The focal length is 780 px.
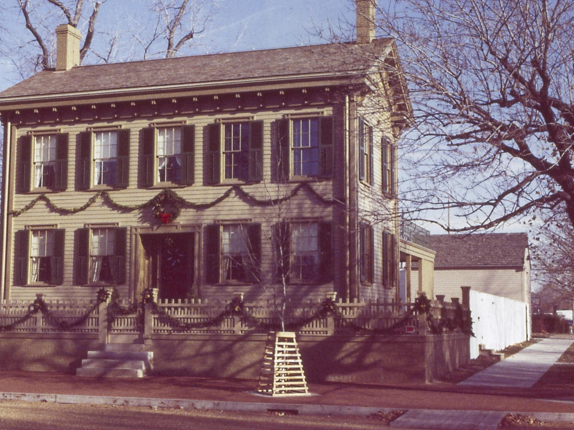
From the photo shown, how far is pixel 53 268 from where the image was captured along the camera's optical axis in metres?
22.0

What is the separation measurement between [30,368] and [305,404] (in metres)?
9.81

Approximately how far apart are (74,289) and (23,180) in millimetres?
3660

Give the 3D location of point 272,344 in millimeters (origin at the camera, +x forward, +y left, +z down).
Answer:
(14829, 281, 2457)

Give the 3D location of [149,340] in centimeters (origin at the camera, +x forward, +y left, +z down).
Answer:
(1897, 335, 306)

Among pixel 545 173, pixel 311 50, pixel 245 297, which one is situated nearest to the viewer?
pixel 545 173

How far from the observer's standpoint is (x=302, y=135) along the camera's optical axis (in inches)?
807

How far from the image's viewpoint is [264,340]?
1815 centimetres

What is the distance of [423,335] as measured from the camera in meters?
16.9

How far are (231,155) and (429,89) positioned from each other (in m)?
8.62

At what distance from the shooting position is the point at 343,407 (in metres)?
12.4

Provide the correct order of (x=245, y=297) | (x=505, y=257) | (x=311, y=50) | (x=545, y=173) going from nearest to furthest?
(x=545, y=173), (x=311, y=50), (x=245, y=297), (x=505, y=257)

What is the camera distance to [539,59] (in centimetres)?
1310

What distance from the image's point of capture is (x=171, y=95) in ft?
69.6

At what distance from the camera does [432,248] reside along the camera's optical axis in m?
49.8

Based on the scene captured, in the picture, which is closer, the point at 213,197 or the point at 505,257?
the point at 213,197

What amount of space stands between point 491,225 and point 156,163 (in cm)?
1099

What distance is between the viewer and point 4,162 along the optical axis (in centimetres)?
2294

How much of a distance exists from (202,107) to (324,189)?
4155 mm

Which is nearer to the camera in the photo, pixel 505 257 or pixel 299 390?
pixel 299 390

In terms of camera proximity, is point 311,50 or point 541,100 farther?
point 311,50

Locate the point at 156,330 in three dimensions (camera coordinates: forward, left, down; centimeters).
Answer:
(1905, 320, 283)

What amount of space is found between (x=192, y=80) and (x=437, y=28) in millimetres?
8898
